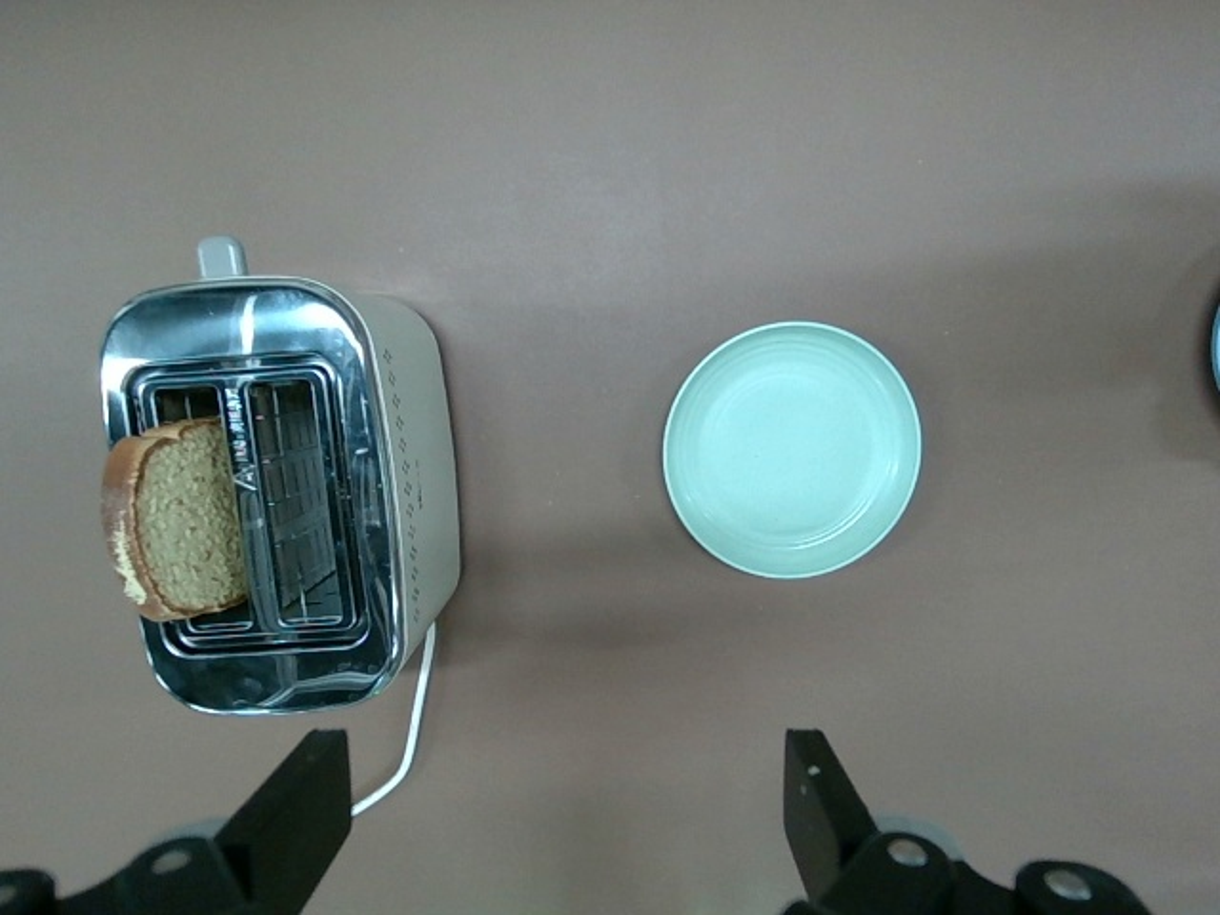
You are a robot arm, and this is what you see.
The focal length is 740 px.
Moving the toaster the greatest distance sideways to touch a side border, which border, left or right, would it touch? Right.
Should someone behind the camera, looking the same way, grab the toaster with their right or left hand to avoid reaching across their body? Left.
